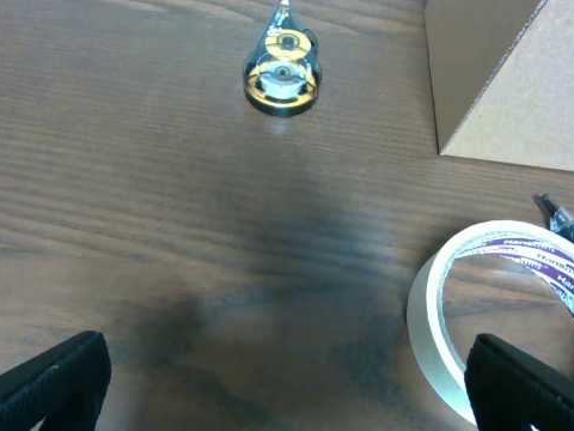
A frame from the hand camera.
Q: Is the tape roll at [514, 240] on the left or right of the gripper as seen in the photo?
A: right
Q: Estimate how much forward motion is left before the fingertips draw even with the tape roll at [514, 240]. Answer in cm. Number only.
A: 8.8
